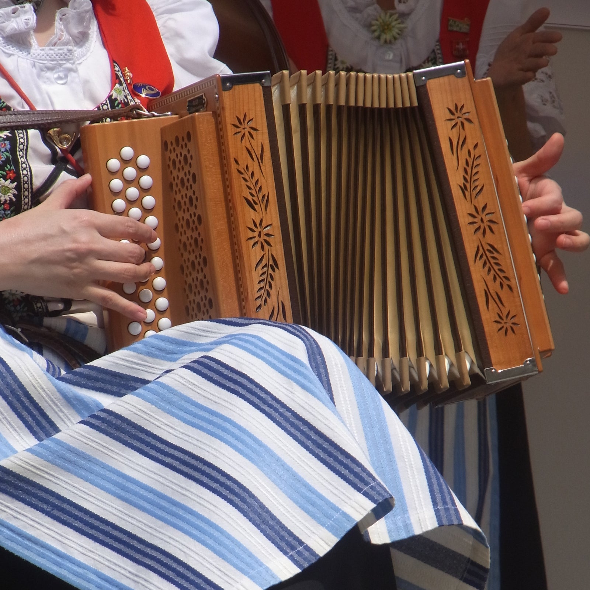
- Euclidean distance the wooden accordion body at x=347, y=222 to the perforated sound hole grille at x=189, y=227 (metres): 0.18
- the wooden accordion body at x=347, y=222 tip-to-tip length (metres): 0.55
